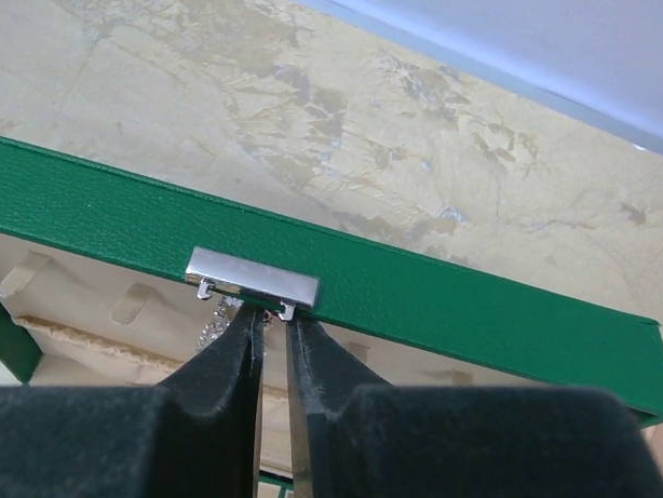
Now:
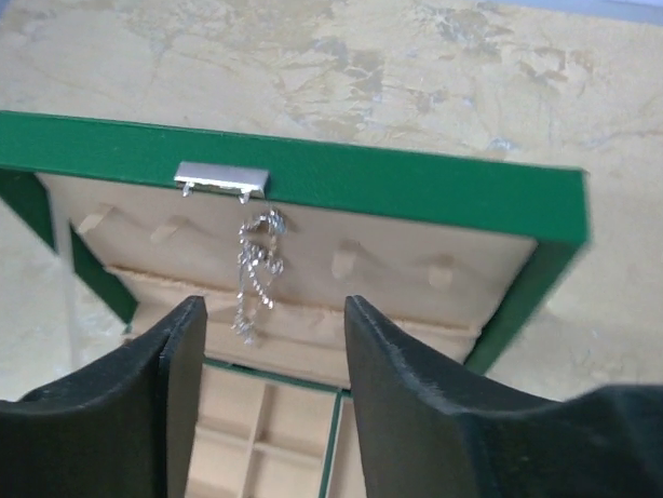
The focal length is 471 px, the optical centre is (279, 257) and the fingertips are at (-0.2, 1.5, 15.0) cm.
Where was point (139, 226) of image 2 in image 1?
[79, 284]
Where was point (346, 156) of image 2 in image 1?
[400, 268]
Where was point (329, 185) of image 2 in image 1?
[385, 307]
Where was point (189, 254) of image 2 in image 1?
[138, 321]
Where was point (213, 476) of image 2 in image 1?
out of view
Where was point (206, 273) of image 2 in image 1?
[150, 340]
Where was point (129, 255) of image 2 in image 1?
[48, 308]
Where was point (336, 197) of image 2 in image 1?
[394, 325]
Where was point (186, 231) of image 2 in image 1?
[148, 303]
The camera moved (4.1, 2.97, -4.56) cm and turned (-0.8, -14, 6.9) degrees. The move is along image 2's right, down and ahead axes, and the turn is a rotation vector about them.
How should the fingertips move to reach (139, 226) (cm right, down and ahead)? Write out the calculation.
Match in image 1: (79, 284)
Lens distortion: small
Corrected for the turn = (79, 284) rotated by (0.8, 14, -6.9) degrees = (208, 291)
Parallax in x = 208 - 139 = 69 px
Pixels from centre = 208 - 279 = -71 px
Depth = (focal length · move right - pixels from centre · move ahead) / parallax = (471 · 4.1 - (-71) · (-4.56)) / 69 = (1931.1 - 323.76) / 69 = 1607.34 / 69 = 23.3 cm
Right of the camera = (x - centre x) · depth / focal length = (139 - 279) · 23.3 / 471 = -6.9 cm
Down from the camera = (y - centre y) · depth / focal length = (226 - 257) · 23.3 / 471 = -1.5 cm
From the fingertips = (right, down, depth) - fingertips = (-6.9, -1.5, 23.3) - (-0.2, 1.5, 15.0) = (-6.7, -3.0, 8.3) cm
Between the fingers? no
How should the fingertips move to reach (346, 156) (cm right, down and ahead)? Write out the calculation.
Match in image 1: (400, 268)
Lens distortion: small
Corrected for the turn = (400, 268) rotated by (0.8, 14, -6.9) degrees = (534, 239)
Parallax in x = 534 - 346 = 188 px
Pixels from centre = 534 - 279 = 255 px
Depth = (focal length · move right - pixels from centre · move ahead) / parallax = (471 · 4.1 - 255 · (-4.56)) / 188 = (1931.1 - (-1162.8)) / 188 = 3093.9 / 188 = 16.5 cm
Right of the camera = (x - centre x) · depth / focal length = (346 - 279) · 16.5 / 471 = 2.3 cm
Down from the camera = (y - centre y) · depth / focal length = (156 - 257) · 16.5 / 471 = -3.5 cm
From the fingertips = (right, down, depth) - fingertips = (2.3, -3.5, 16.5) - (-0.2, 1.5, 15.0) = (2.5, -5.0, 1.5) cm
Between the fingers? no
